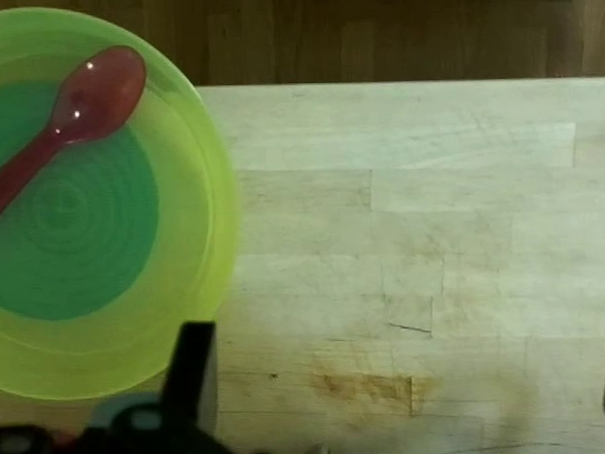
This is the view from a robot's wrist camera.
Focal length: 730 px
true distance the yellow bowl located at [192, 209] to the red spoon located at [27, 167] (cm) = 8
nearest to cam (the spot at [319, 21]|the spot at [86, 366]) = spot at [86, 366]
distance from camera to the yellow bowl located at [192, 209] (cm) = 36
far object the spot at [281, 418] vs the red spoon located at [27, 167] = spot at [281, 418]
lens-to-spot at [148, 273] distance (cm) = 36
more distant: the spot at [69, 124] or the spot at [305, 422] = spot at [305, 422]
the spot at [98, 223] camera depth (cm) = 37
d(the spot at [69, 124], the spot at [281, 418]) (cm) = 20
